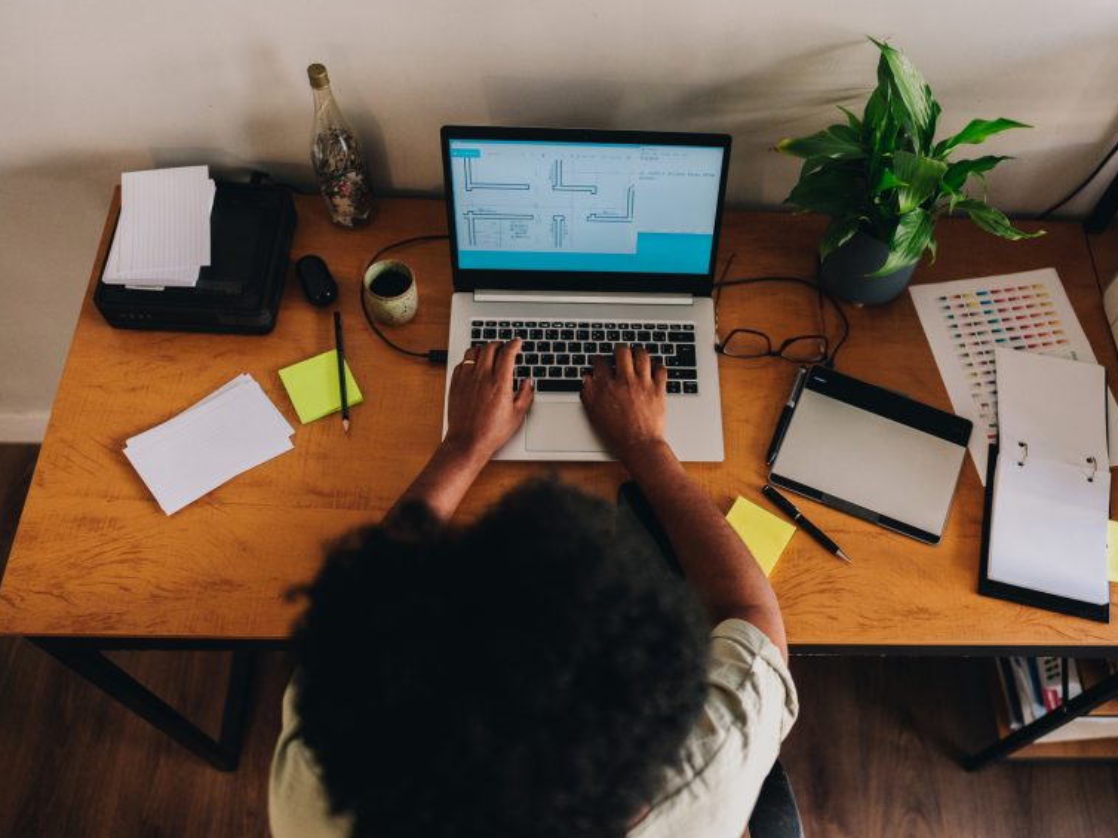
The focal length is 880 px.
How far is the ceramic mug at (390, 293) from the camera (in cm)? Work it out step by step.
Opposite edges: (389, 259), (389, 326)
Actual size parallel to the image plane ≈ 10.1 cm
Size in the image = 326 - 259 = 67 px
Depth = focal length × actual size / size in the image = 880 × 10.1 / 67 = 132.7 cm
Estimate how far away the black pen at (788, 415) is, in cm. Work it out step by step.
Opposite edges: (806, 365), (766, 467)
Actual size parallel to the image plane ≈ 16.2 cm
Size in the image = √((806 - 766)² + (467 - 365)²) = 110 px
Depth = focal length × actual size / size in the image = 880 × 16.2 / 110 = 129.6 cm
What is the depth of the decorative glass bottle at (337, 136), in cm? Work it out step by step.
Opposite edges: (310, 64), (356, 229)
Actual size parallel to the image plane ≈ 26.4 cm
Size in the image = √((356 - 310)² + (229 - 64)²) = 171 px
Depth = focal length × actual size / size in the image = 880 × 26.4 / 171 = 135.9 cm
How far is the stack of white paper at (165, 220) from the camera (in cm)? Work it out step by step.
Opposite edges: (160, 168), (160, 289)
Actual size parallel to the image plane ≈ 18.3 cm
Size in the image = 289 - 168 = 121 px
Depth = focal length × actual size / size in the image = 880 × 18.3 / 121 = 133.1 cm
